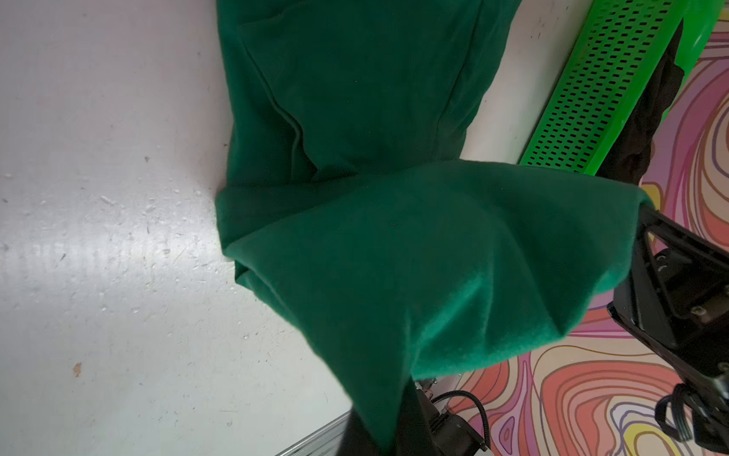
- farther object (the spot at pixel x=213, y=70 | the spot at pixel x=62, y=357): spot at pixel x=62, y=357
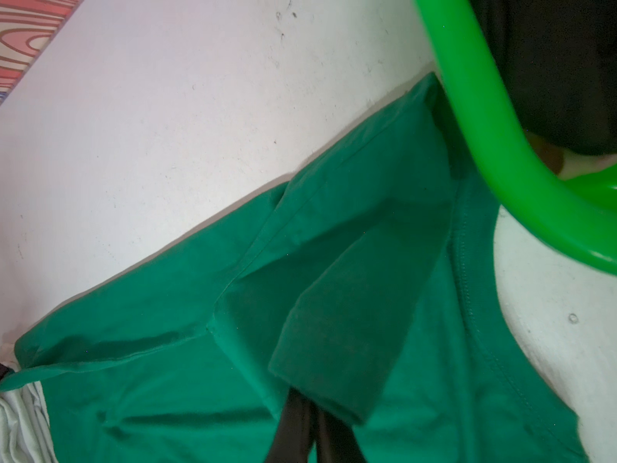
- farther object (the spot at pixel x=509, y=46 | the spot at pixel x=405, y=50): spot at pixel x=405, y=50
